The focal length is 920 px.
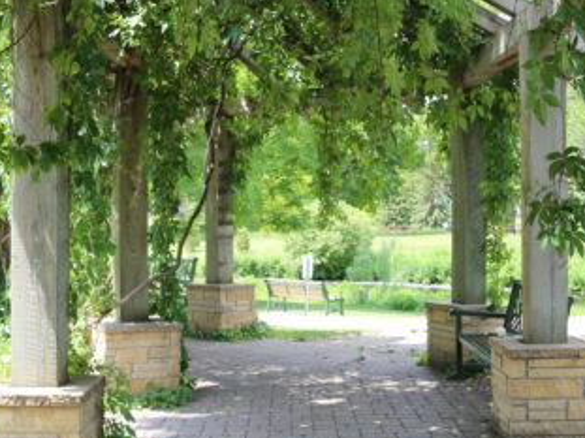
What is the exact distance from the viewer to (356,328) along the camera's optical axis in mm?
15683

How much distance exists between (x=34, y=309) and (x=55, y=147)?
1.12 metres

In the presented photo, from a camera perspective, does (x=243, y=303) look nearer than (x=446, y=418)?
No

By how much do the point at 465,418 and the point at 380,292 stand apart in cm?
1335

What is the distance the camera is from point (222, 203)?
524 inches

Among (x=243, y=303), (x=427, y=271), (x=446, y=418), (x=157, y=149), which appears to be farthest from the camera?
(x=427, y=271)

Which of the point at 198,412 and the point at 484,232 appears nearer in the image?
the point at 198,412

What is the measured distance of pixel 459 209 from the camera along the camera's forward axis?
986 centimetres

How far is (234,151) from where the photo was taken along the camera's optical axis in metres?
13.2

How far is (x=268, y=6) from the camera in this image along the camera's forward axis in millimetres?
6507

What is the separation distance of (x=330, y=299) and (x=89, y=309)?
39.8 ft

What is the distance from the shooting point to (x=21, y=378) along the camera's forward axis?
4.99m

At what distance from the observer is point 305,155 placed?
50.9 ft

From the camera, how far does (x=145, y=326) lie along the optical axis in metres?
8.84

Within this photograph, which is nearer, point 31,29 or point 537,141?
point 31,29

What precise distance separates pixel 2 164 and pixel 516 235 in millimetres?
24000

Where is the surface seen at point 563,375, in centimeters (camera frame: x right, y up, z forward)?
(193, -111, 664)

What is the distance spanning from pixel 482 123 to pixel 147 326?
395 centimetres

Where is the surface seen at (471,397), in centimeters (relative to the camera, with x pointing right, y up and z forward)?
(164, -163, 857)

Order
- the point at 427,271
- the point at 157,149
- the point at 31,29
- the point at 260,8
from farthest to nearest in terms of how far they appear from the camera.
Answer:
the point at 427,271, the point at 157,149, the point at 260,8, the point at 31,29

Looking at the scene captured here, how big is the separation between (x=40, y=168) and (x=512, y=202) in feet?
21.3

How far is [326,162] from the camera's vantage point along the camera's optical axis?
8.95 meters

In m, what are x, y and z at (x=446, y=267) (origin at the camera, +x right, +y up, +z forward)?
(3.75, -1.17, 22.50)
